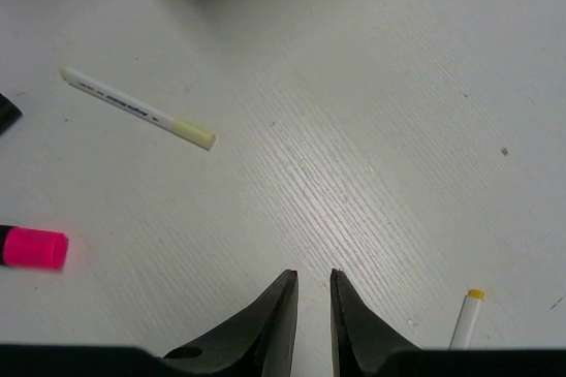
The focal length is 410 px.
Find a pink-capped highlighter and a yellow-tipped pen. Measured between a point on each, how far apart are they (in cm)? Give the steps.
Pink-capped highlighter: at (31, 246), depth ≈ 27.1 cm
Yellow-tipped pen: at (467, 316), depth ≈ 30.7 cm
Gap in the image plane ≈ 31.2 cm
Depth gap = 30.7 - 27.1 = 3.6 cm
Total distance = √(gap in the image plane² + depth gap²) = √(31.2² + 3.6²) = 31.4 cm
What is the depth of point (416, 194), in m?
0.316
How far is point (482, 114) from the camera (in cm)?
33.0
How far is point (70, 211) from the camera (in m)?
0.292
